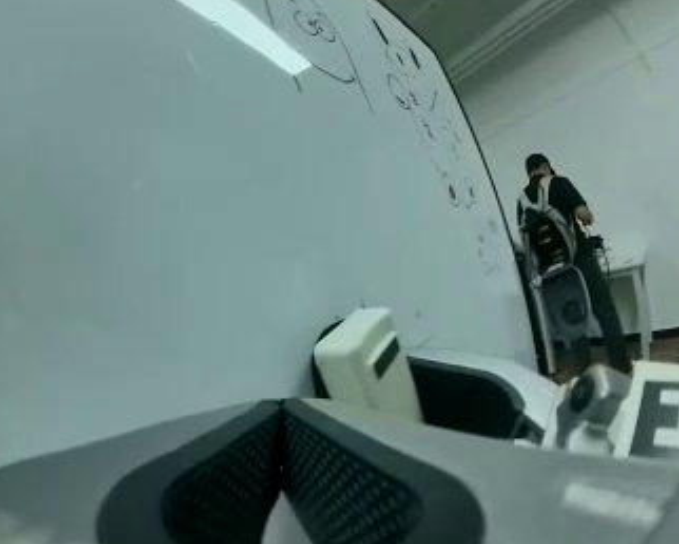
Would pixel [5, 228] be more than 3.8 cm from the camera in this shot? yep
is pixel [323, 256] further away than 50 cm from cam nope
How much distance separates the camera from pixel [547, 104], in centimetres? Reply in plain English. Looks like 232.6 cm.
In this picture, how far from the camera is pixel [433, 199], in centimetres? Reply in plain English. I'd estimate 37.0 cm.
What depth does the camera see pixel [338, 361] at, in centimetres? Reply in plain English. Close to 14.9 cm.
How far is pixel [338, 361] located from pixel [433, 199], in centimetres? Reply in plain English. Around 27.8 cm, point to point.
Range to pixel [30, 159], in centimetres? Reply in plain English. Pixel [30, 159] sits about 8.0 cm away.
